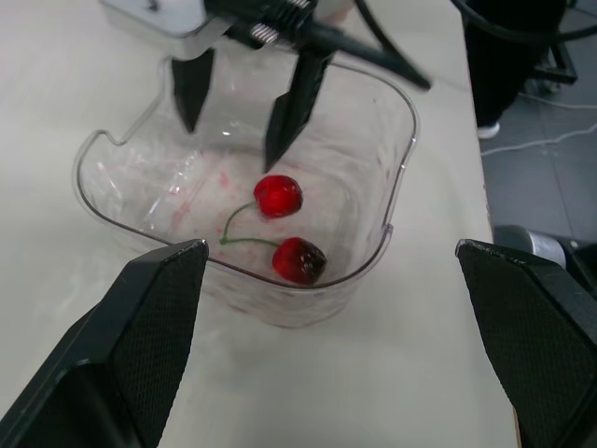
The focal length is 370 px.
Prompt: Give me the depth of pixel <174, 285>.
Response: about 3.0 inches

Prompt: Who's closer to the camera, pixel <352, 235> or pixel <14, 87>?
Response: pixel <352, 235>

Prompt: Depth estimate for pixel <327, 174>, please.
Response: about 10.7 inches

Prompt: Along the viewing direction, how far away is pixel <192, 274>?
Response: about 3.5 inches

Prompt: What's the camera depth reading for pixel <146, 286>?
Response: about 2.6 inches

